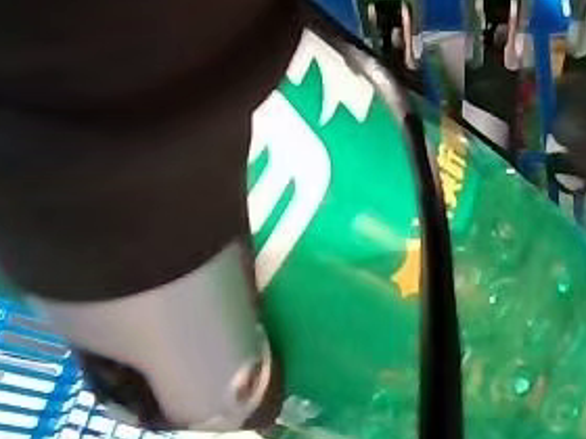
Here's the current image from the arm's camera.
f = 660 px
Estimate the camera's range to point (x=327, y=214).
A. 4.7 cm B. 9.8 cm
B
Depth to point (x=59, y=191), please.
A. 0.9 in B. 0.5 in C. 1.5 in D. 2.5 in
D
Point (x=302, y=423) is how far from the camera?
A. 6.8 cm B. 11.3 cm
B
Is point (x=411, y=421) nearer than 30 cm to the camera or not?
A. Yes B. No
A
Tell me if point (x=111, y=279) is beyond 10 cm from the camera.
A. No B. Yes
A
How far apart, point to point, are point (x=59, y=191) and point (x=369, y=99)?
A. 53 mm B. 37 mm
A
